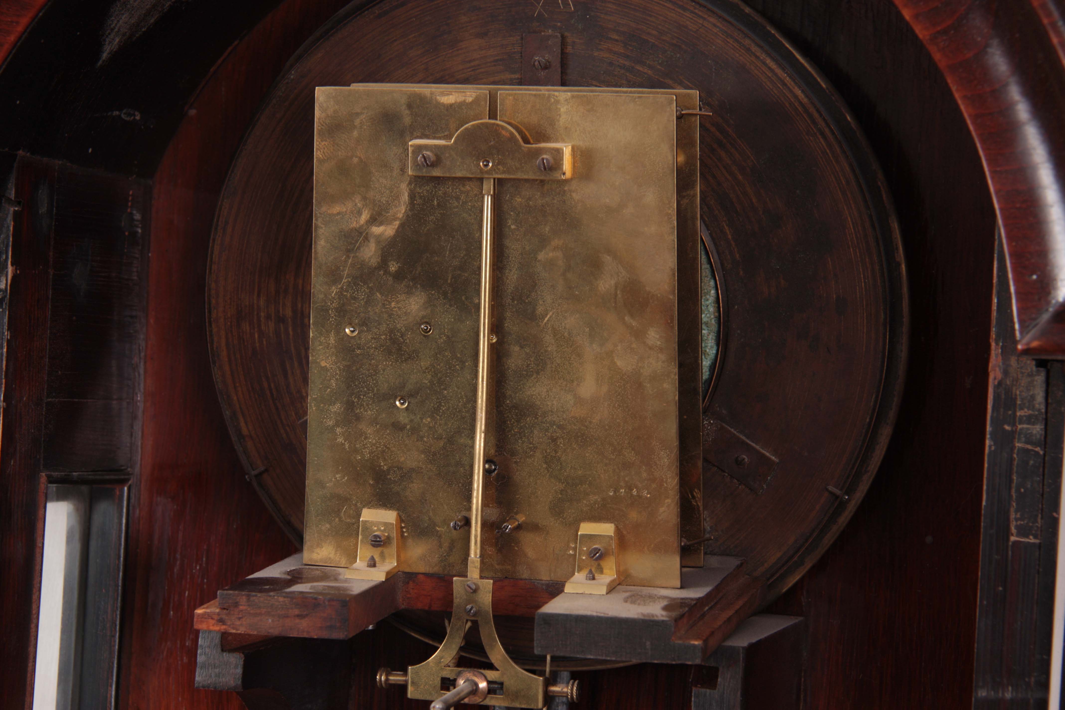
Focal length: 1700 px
> will need to grip the brass backplate at (547, 332), how wide is it
15.2 cm
> will need to grip the brass foot bracket at (595, 560), how wide is it
1.6 cm
> The brass foot bracket at (595, 560), length end to end?
2.8 cm
> Find the distance between the brass mounting bracket at (490, 155) and the camera.
66.7 cm
> Give an estimate of the overall length of the brass mounting bracket at (490, 155).
6.3 cm
